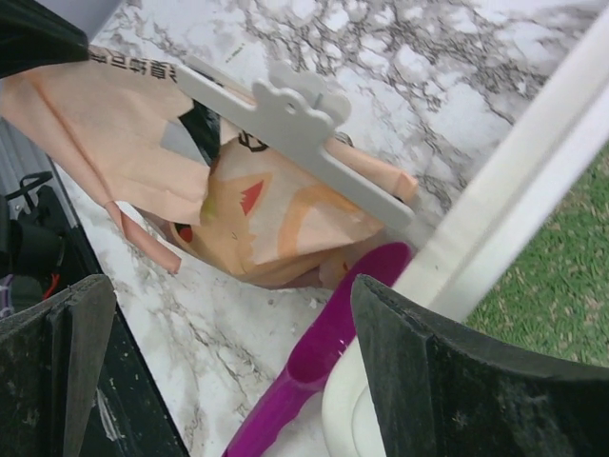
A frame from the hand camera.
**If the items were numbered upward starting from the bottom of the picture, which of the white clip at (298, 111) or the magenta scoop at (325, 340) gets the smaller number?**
the magenta scoop

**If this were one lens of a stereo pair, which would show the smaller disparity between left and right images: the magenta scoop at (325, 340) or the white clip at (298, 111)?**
the magenta scoop

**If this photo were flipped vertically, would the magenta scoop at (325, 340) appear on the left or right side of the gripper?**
right

